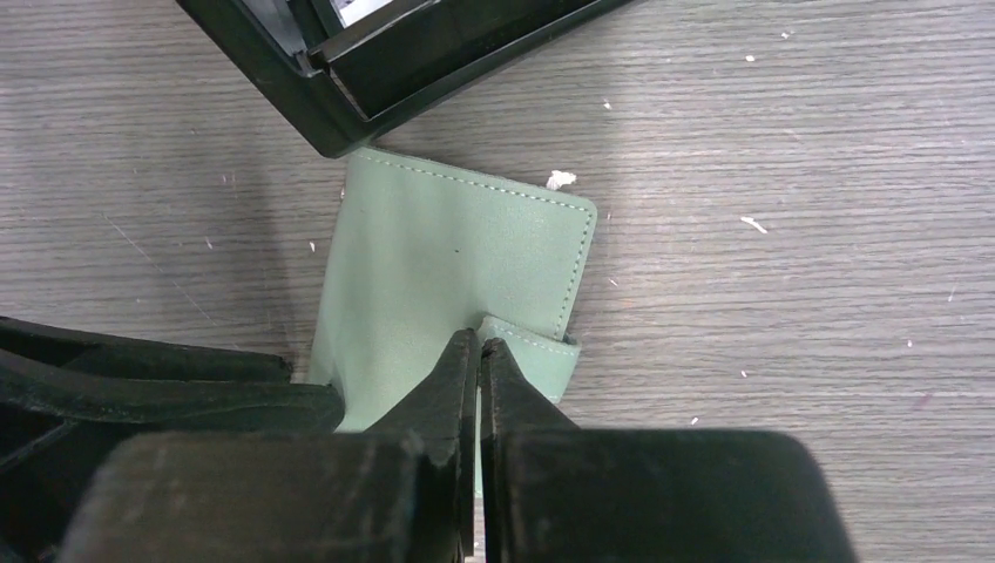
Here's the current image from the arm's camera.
Q: which way to slide the pale fleck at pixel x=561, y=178 so it lines up with the gripper, left or right in the photo?
A. right B. left
A: B
Q: where is the pale fleck at pixel x=561, y=178 relative to the sage-green card holder at pixel x=461, y=243 in camera left/right, up/down, forward/back terms?
A. left: 3.1 cm; up: 2.1 cm; forward: 0.4 cm B. left: 3.1 cm; down: 2.1 cm; forward: 0.4 cm C. right: 3.1 cm; up: 2.1 cm; forward: 0.4 cm D. right: 3.1 cm; down: 2.1 cm; forward: 0.4 cm
A: C
